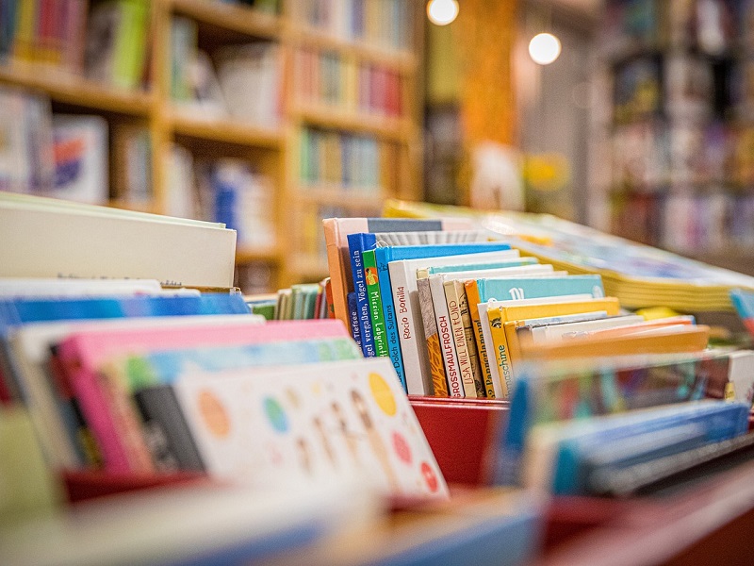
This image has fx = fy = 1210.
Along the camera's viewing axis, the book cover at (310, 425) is 86.6cm out.
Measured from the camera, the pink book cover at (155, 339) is 84.6cm away.
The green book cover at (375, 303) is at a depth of 115.6cm.
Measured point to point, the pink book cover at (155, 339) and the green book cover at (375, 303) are 34.6cm apart.
